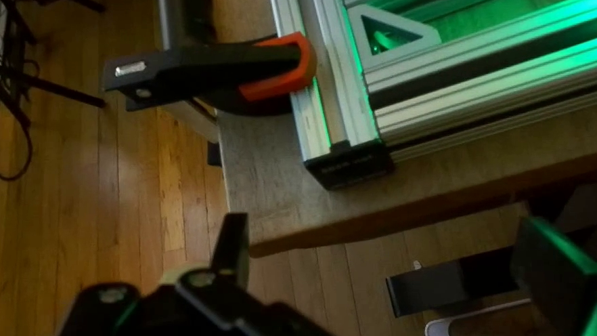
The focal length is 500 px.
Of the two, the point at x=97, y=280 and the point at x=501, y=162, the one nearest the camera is the point at x=501, y=162.
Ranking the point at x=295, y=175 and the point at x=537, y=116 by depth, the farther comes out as the point at x=295, y=175.
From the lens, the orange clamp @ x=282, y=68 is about 24.6cm away.
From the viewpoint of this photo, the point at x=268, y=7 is 32.1cm away.
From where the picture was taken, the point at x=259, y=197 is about 27.6cm away.
